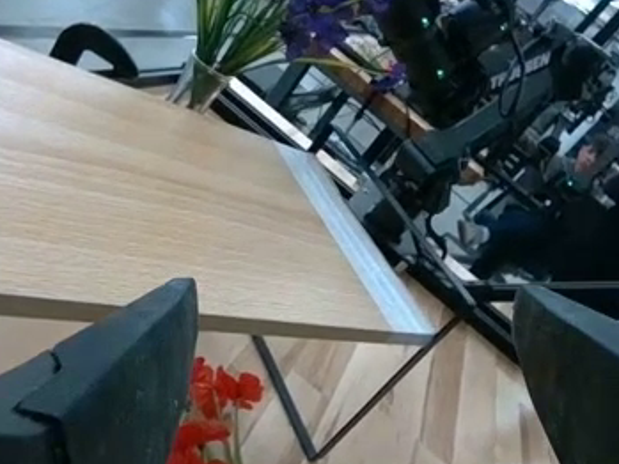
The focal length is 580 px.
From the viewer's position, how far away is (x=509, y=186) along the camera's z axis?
2.108 metres

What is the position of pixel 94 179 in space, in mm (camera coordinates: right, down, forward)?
(-107, -26, 284)

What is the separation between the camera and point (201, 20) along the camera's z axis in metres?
0.516

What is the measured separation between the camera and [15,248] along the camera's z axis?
0.220 m

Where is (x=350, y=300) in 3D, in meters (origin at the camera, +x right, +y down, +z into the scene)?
(0.024, 0.041, 0.350)

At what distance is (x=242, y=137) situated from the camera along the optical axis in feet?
1.430

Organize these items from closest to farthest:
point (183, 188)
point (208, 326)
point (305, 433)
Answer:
1. point (208, 326)
2. point (183, 188)
3. point (305, 433)

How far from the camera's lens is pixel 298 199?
415 mm

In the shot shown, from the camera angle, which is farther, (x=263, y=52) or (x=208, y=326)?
(x=263, y=52)

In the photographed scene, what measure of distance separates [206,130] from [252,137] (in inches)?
2.01

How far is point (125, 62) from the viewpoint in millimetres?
699

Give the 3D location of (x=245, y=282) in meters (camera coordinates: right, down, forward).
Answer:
(-0.033, 0.026, 0.298)

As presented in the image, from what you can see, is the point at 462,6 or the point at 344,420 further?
the point at 462,6

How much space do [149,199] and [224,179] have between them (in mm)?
74

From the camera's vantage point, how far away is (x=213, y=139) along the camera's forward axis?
15.91 inches

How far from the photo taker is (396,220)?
32.69 inches

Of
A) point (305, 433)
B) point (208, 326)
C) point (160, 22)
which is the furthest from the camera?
point (160, 22)

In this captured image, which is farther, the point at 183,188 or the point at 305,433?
the point at 305,433

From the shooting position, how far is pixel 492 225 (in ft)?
7.002

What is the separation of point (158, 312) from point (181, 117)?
32.7 cm

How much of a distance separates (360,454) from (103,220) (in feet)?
1.054

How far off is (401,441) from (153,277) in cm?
35.5

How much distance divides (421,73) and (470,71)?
61 millimetres
